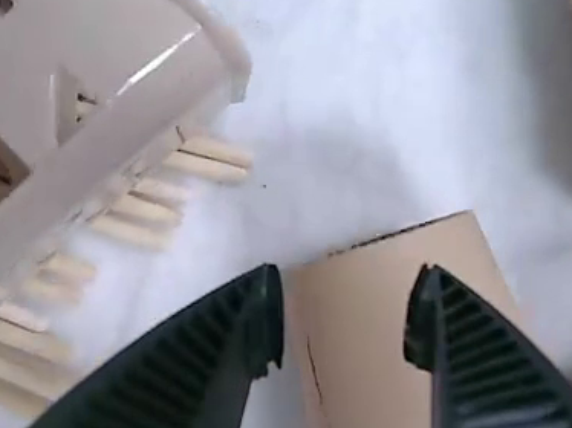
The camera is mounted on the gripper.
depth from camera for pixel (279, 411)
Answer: About 20.3 cm.
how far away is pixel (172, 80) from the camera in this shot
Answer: Somewhere near 12.7 cm.
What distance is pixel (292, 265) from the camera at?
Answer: Looks like 20.2 cm.
